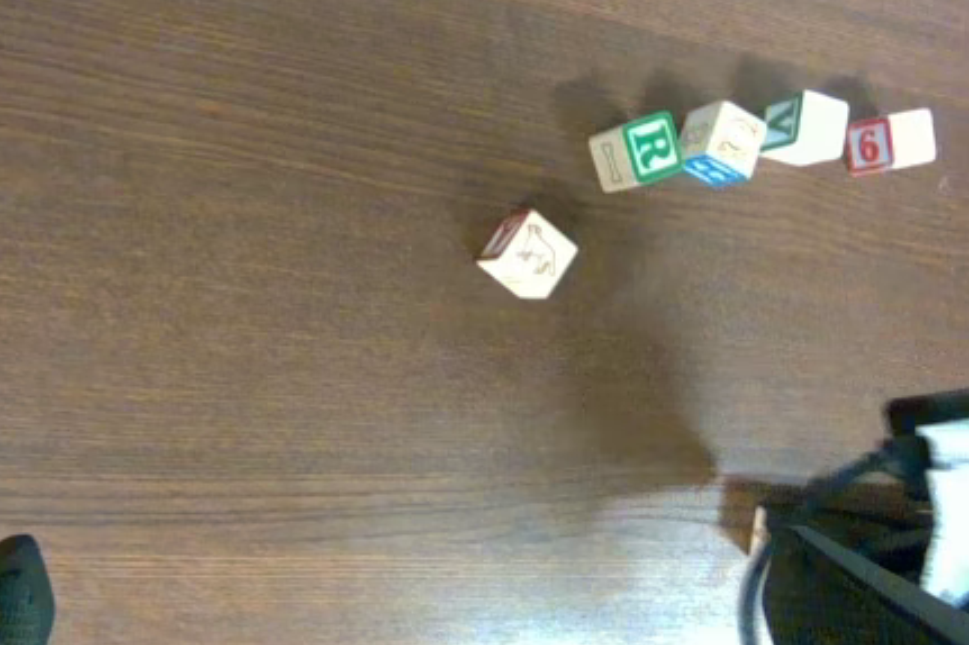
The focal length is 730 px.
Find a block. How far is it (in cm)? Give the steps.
Pixel: (529, 255)
Edge pixels: (498, 231), (558, 278)
Size in the image = √((558 − 498)² + (278 − 231)²) = 76 px
Real size ≈ 3.6 cm
Distance from the camera = focal length × real size / size in the image = 730 × 3.6 / 76 = 34.6 cm
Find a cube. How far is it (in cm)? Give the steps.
Pixel: (722, 133)
Edge pixels: (708, 181), (733, 104)
Size in the image = √((733 − 708)² + (181 − 104)²) = 81 px
Real size ≈ 4.0 cm
Distance from the camera = focal length × real size / size in the image = 730 × 4.0 / 81 = 36.0 cm
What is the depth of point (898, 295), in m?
0.444
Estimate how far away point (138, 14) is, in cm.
31.5
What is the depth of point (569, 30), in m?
0.376
